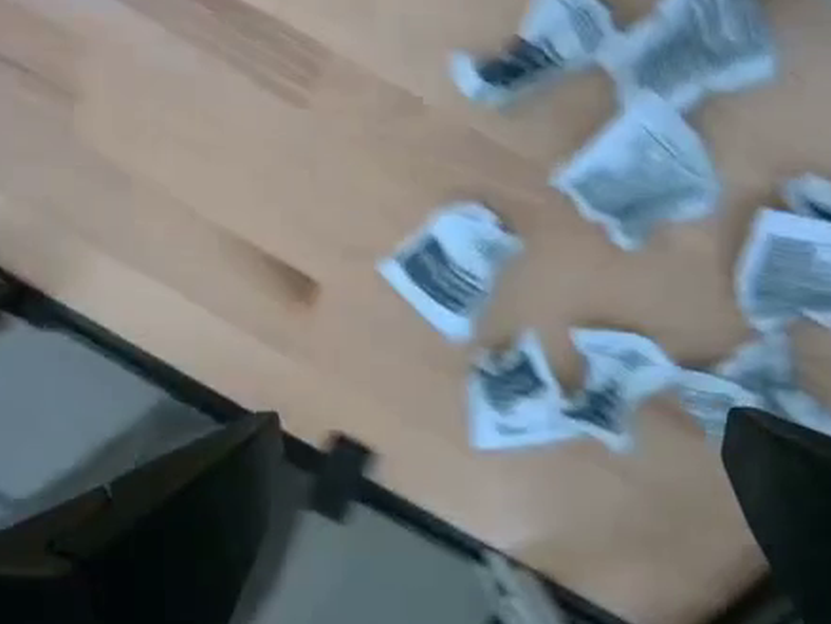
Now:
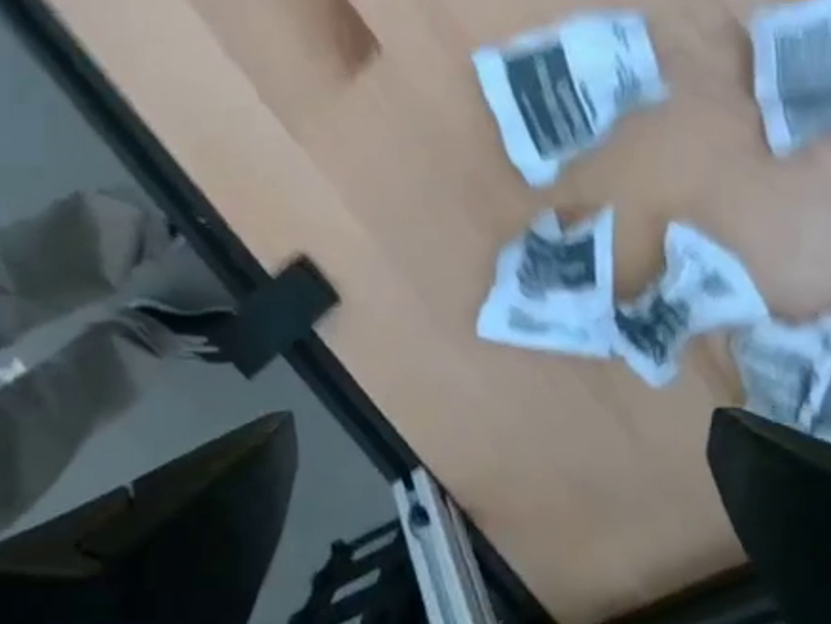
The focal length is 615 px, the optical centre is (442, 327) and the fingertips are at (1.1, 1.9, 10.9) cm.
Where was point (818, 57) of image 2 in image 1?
[610, 187]
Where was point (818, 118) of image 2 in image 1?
[643, 218]
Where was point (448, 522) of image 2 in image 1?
[527, 586]
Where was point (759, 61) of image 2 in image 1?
[574, 200]
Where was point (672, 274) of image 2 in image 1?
[589, 369]
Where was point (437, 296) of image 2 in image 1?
[440, 430]
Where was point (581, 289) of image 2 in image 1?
[537, 393]
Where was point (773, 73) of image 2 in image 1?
[587, 205]
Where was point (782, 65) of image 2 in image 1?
[590, 199]
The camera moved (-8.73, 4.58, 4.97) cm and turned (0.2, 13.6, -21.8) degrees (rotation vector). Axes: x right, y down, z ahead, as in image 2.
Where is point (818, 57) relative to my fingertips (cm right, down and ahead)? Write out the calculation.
Match in image 1: (610, 187)
Lens distortion: small
Corrected for the turn = (610, 187) rotated by (-0.2, -13.6, 21.8) degrees = (501, 238)
Parallax in x = 501 − 818 = -317 px
Pixels from centre = 501 − 442 = 59 px
Depth = (focal length × move right − pixels from centre × move ahead) / parallax = (615 × (-8.73) − 59 × 4.97) / (-317) = (-5368.95 − 293.23) / (-317) = -5662.18 / (-317) = 17.9 cm
Right of the camera ≈ 11.1 cm
Down from the camera ≈ -8.0 cm
From the fingertips = (right, down, depth) − fingertips = (11.1, -8.0, 17.9) − (1.1, 1.9, 10.9) = (10.0, -9.9, 7.0) cm
Between the fingers? no
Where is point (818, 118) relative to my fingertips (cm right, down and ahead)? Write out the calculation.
Match in image 1: (643, 218)
Lens distortion: small
Corrected for the turn = (643, 218) rotated by (-0.2, -13.6, 21.8) degrees = (517, 277)
Parallax in x = 517 − 818 = -301 px
Pixels from centre = 517 − 442 = 75 px
Depth = (focal length × move right − pixels from centre × move ahead) / parallax = (615 × (-8.73) − 75 × 4.97) / (-301) = (-5368.95 − 372.75) / (-301) = -5741.7 / (-301) = 19.1 cm
Right of the camera ≈ 11.8 cm
Down from the camera ≈ -6.6 cm
From the fingertips = (right, down, depth) − fingertips = (11.8, -6.6, 19.1) − (1.1, 1.9, 10.9) = (10.7, -8.5, 8.2) cm
Between the fingers? no
